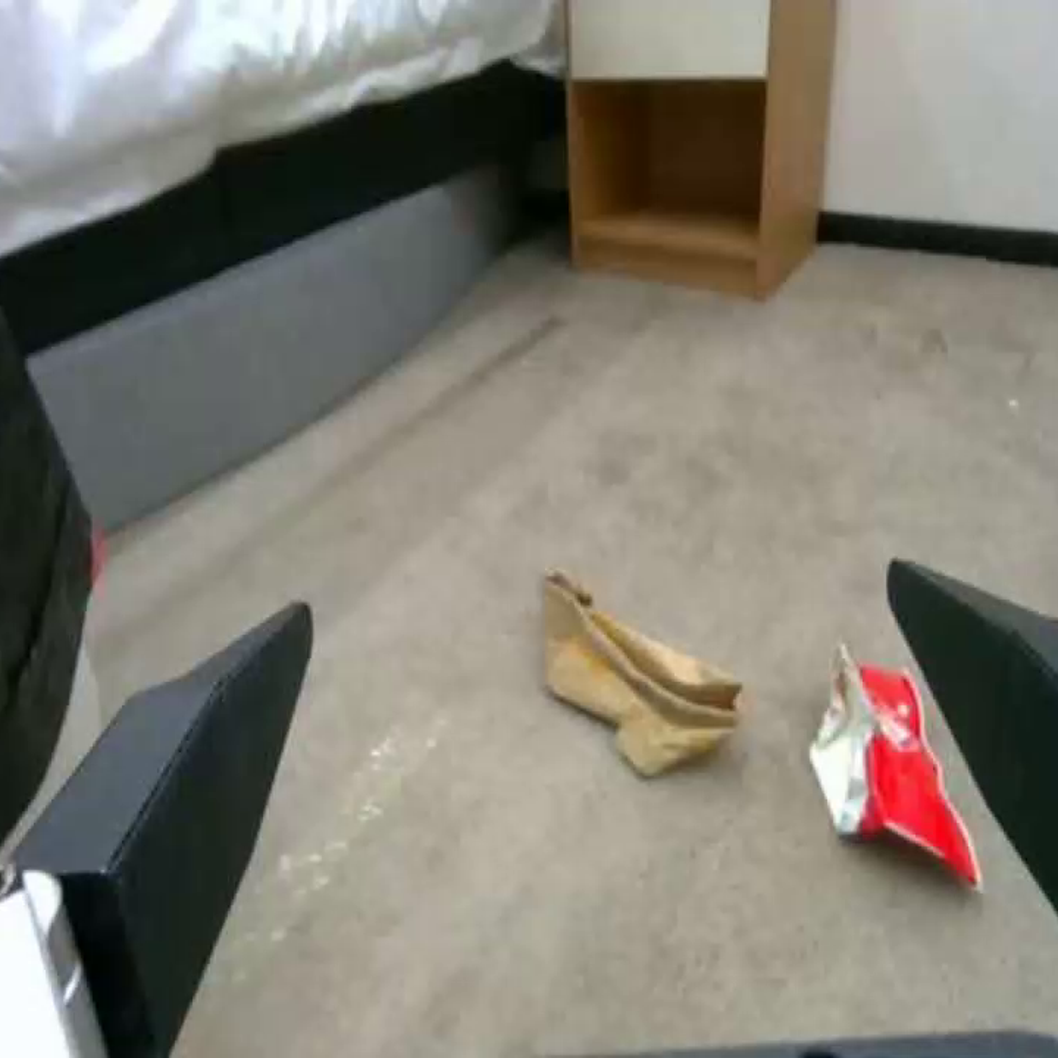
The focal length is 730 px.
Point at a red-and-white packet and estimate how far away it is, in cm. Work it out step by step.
Location: (870, 754)
Edges: (825, 795), (934, 757)
Size in the image = sqrt((934 - 825)^2 + (795 - 757)^2) = 115 px
True size: about 7.6 cm
Depth = focal length * true size / size in the image = 730 * 7.6 / 115 = 48.2 cm
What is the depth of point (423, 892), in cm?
49.1
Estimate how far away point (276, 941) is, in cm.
47.3
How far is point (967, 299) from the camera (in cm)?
118.8
